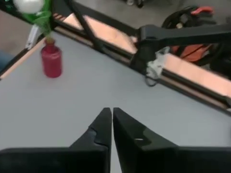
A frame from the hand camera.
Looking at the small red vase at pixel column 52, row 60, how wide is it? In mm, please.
55 mm.
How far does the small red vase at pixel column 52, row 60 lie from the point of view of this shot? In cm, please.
43.0 cm.
